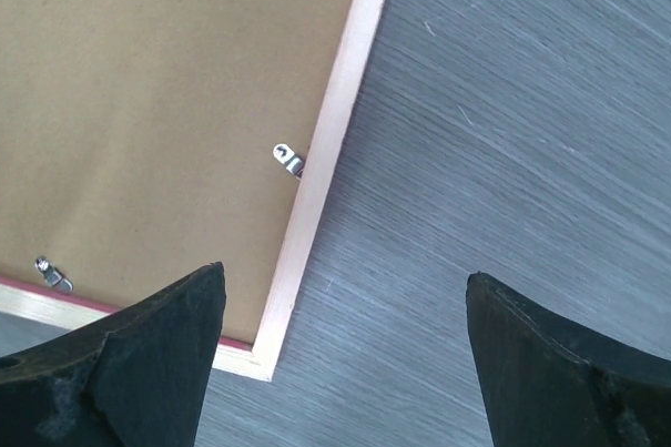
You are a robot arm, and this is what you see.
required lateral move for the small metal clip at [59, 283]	left
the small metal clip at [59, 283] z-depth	24.7 cm
